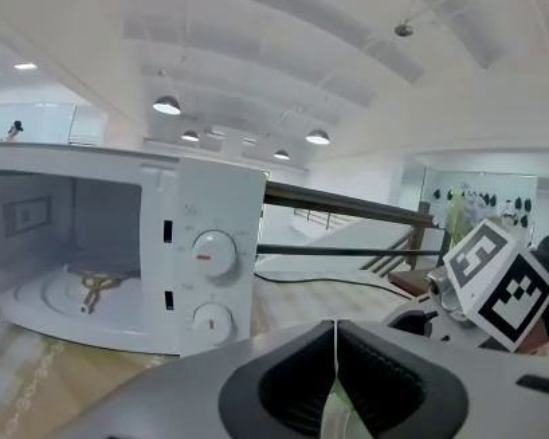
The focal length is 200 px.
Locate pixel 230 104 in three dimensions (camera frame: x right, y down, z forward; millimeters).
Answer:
(-1240, -2909, 4977)

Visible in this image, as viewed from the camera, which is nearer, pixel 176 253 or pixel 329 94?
pixel 176 253

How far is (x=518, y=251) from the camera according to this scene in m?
0.070

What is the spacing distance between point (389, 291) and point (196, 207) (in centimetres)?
56.5

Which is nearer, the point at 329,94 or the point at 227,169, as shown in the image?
the point at 227,169

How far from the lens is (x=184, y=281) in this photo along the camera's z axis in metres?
0.192

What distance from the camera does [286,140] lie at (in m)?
6.208

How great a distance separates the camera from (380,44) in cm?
226.6

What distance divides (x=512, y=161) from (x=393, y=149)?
2.246 m

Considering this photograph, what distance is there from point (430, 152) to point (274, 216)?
4674 mm

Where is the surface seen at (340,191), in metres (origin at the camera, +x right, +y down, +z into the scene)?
(1.643, -0.735, 4.955)

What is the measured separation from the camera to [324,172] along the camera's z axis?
564.6 cm

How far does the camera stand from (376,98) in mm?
3637

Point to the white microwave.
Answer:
(108, 261)

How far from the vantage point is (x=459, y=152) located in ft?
6.968

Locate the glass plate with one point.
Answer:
[349,438]

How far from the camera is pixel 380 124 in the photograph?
141.26 inches

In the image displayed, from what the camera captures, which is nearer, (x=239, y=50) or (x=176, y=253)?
(x=176, y=253)

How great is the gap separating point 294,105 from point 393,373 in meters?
5.414
